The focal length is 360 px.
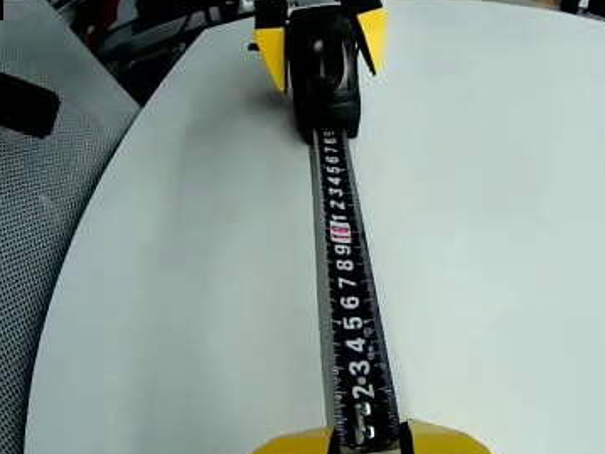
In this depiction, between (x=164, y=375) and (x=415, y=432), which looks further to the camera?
(x=164, y=375)

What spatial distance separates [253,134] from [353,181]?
0.11 metres

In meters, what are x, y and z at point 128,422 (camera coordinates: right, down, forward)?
(-0.088, 0.090, 0.139)

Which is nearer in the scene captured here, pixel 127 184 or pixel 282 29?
pixel 282 29

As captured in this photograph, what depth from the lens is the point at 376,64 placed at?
235 millimetres

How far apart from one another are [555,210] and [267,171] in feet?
0.60

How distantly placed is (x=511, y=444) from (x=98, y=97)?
0.44 m

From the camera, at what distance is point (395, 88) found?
286 millimetres

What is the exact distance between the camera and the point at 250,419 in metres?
0.13

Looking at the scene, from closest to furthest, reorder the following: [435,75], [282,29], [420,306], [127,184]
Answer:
[420,306]
[282,29]
[127,184]
[435,75]

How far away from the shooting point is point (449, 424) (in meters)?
0.12

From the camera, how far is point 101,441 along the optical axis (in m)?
0.13

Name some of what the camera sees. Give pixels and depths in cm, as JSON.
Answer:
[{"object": "blade", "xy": [348, 297], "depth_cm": 14.8}]

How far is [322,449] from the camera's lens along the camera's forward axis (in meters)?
0.08

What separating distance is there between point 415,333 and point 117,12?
3.610ft

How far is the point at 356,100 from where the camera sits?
22.4cm

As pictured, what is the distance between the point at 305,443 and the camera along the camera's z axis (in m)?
0.09

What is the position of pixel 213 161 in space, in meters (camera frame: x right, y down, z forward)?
(-0.067, -0.049, 0.256)
